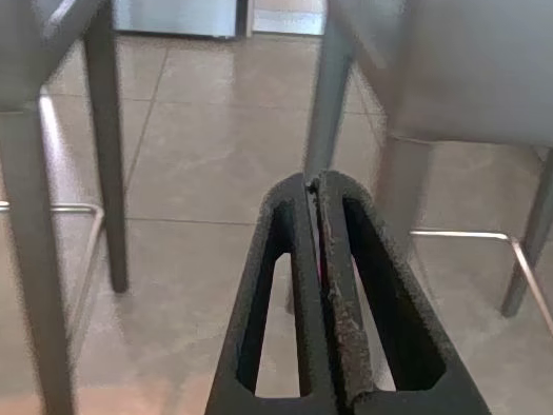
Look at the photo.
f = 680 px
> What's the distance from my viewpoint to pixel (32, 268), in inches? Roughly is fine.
It's roughly 25 in from the lens.
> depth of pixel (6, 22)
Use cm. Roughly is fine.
It's 52 cm away.
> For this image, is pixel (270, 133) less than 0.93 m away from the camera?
no
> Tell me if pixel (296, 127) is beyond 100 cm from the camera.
yes
